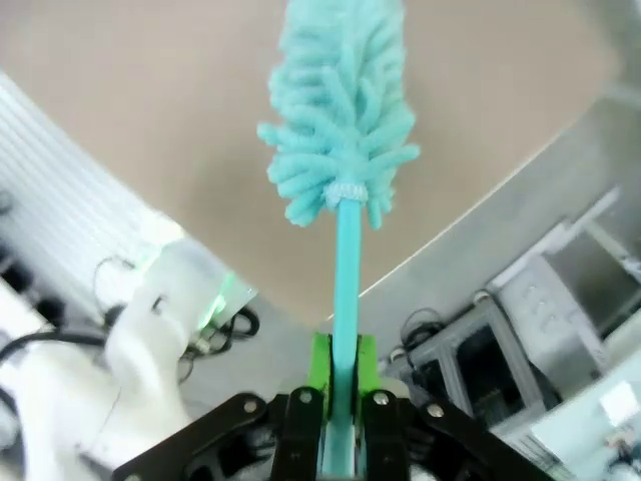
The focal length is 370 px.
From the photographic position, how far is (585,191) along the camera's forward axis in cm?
112.8

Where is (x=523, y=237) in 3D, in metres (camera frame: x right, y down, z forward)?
(0.816, -0.044, 1.257)

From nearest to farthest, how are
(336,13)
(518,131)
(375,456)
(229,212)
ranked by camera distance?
(375,456) → (336,13) → (518,131) → (229,212)

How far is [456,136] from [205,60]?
28.9 cm

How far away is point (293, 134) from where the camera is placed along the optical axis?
144 millimetres

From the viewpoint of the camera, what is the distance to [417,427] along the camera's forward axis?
0.094 meters

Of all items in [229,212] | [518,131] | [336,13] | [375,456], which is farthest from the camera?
[229,212]

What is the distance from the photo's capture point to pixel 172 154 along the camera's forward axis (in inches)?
16.43

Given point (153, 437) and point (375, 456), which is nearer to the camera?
point (375, 456)

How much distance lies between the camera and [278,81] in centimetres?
14.7

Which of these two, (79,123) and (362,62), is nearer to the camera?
(362,62)

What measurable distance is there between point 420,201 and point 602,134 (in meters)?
1.202

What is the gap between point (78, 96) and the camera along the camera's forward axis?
1.266 ft

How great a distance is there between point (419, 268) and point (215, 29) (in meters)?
1.205

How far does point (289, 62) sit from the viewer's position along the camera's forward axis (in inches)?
5.70

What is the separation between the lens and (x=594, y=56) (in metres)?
0.288

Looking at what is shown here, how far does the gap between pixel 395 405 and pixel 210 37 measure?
1.291 feet

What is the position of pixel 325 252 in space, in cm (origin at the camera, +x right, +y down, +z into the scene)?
(1.6, 0.3, 46.0)

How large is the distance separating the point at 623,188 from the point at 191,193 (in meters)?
1.575

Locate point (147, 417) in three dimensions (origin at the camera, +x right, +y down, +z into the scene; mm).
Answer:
(-197, 201, 376)

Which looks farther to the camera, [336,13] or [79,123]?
[79,123]

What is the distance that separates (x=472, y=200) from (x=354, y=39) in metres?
0.315

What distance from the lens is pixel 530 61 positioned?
1.026ft
